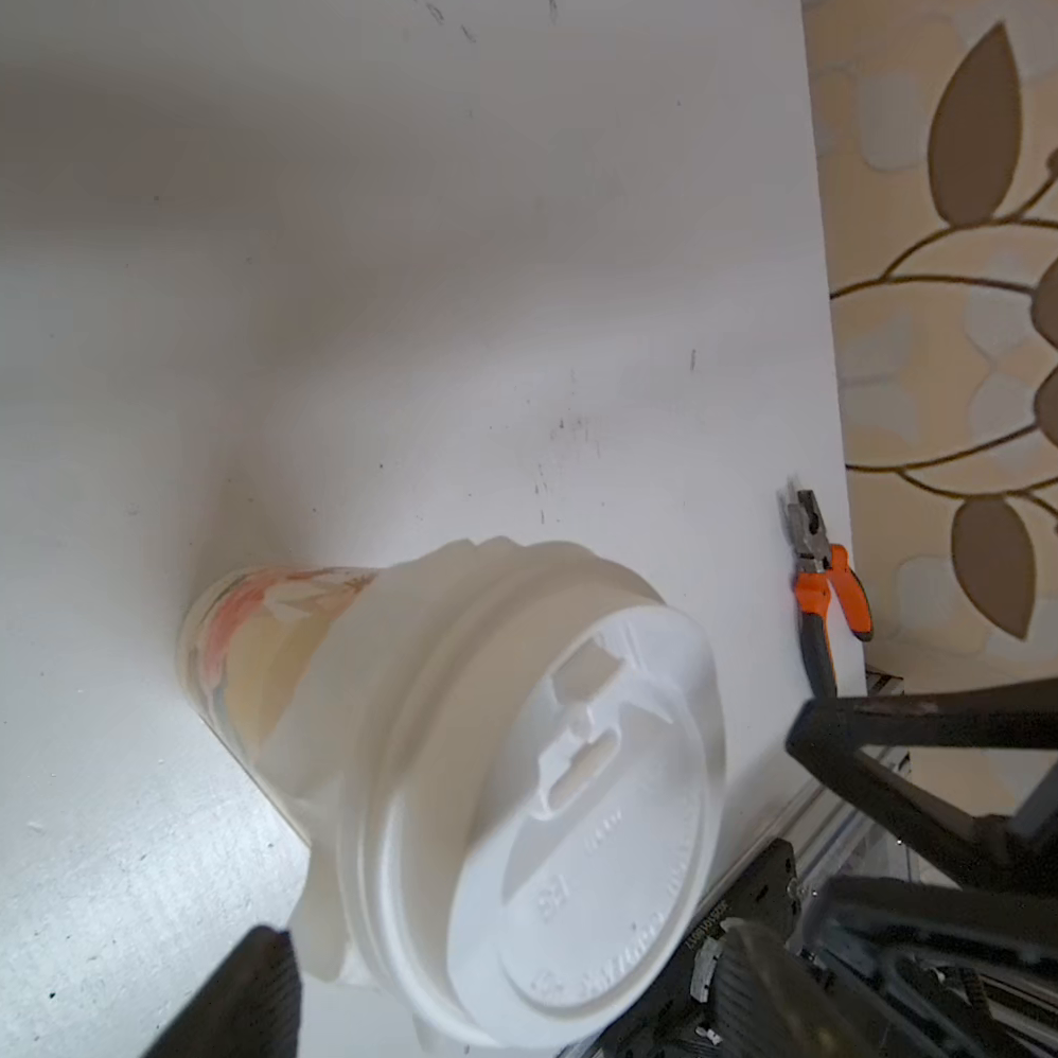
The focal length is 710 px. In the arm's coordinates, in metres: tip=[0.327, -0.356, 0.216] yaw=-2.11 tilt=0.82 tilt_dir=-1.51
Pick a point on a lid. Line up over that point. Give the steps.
Lid: at (546, 867)
Where the gripper would land: (433, 908)
Error right in the picture: about 0.023 m
Error up in the picture: about -0.001 m
Picture right, in the arm's axes = (cos(yaw), sin(yaw)) = (cos(-2.11), sin(-2.11)) = (-0.513, -0.858)
Picture up, in the arm's axes = (-sin(yaw), cos(yaw)) = (0.858, -0.513)
Move = error right * picture right + error up * picture up = 0.023 * (-0.513, -0.858) + (-0.001) * (0.858, -0.513) = (-0.013, -0.019) m
New position = tip + move = (0.327, -0.356) + (-0.013, -0.019) = (0.314, -0.375) m
Length of the move = sqrt((-0.013)^2 + (-0.019)^2) = 0.023 m
Lined up before moving (within 0.02 m)? 0.023 >= 0.02, so no
